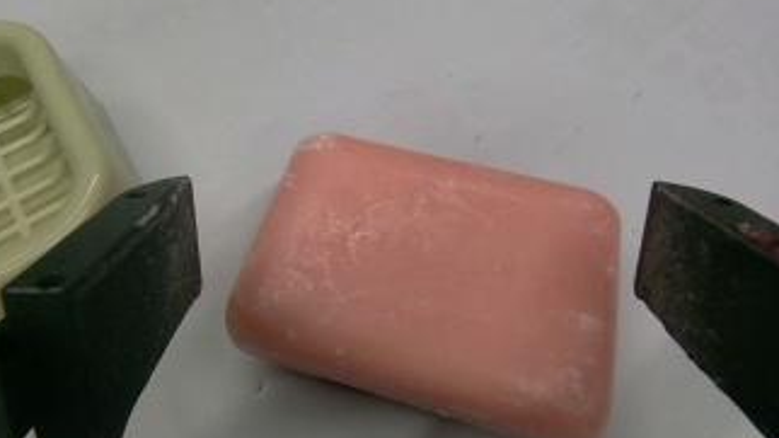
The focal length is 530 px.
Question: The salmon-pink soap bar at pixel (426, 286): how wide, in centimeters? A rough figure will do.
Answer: about 5 cm

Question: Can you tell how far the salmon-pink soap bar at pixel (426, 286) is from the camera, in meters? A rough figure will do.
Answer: about 0.10 m

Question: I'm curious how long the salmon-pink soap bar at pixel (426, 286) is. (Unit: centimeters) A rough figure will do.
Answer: about 7 cm

